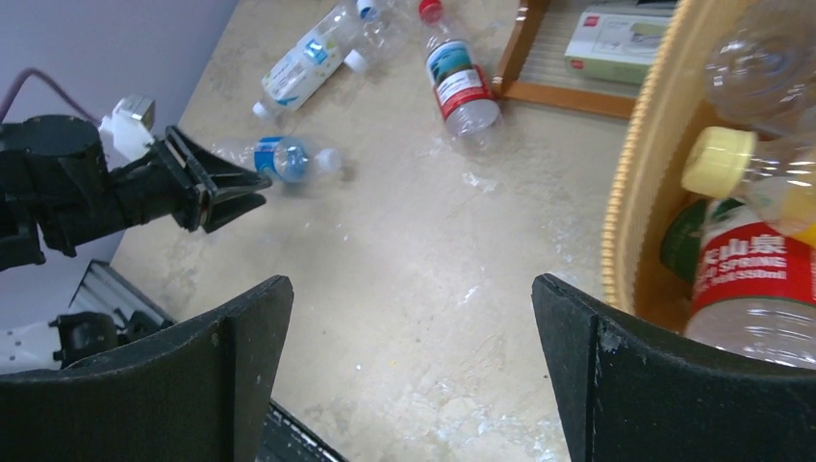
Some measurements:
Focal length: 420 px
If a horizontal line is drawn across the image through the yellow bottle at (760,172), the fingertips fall below it.
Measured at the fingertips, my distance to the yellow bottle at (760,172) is 6.0in.
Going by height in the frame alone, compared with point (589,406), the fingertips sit higher.
